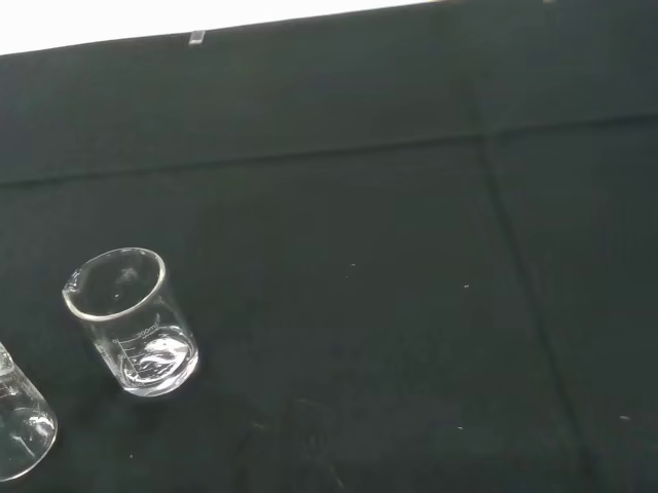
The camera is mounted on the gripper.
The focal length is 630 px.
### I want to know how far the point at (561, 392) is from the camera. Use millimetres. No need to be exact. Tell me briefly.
Looks like 439 mm.

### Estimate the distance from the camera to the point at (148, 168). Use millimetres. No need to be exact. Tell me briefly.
Estimated at 687 mm.

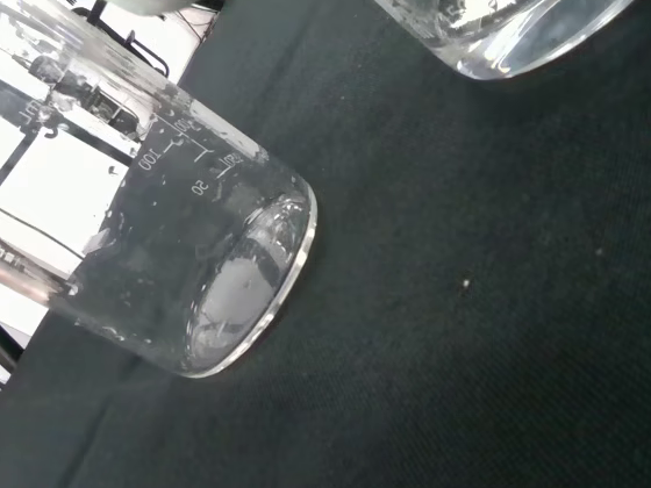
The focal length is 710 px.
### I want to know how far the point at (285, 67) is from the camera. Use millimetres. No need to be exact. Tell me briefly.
Looks like 303 mm.

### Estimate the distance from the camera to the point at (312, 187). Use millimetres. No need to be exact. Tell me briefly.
Estimated at 200 mm.

